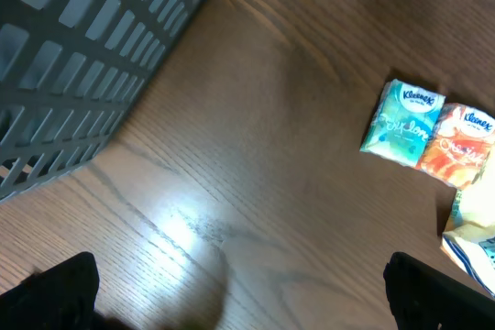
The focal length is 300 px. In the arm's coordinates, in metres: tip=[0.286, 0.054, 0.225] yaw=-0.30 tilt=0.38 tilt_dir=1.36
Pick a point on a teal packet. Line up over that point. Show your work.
Teal packet: pixel (411, 105)
Where the gripper would land: (246, 179)
Gap right in the picture ≈ 0.156 m
Gap up in the picture ≈ 0.077 m
Picture right, in the arm's axes = (cos(yaw), sin(yaw)) = (cos(-0.30), sin(-0.30)) = (0.955, -0.296)
Picture up, in the arm's axes = (-sin(yaw), cos(yaw)) = (0.296, 0.955)
Move = gap right × picture right + gap up × picture up = 0.156 × (0.955, -0.296) + 0.077 × (0.296, 0.955) = (0.172, 0.027) m
Target = tip + move = (0.286, 0.054) + (0.172, 0.027) = (0.458, 0.081) m
Distance to move = √(0.172² + 0.027²) = 0.174 m
Lined up already (within 0.02 m)? 0.174 ≥ 0.02, so no
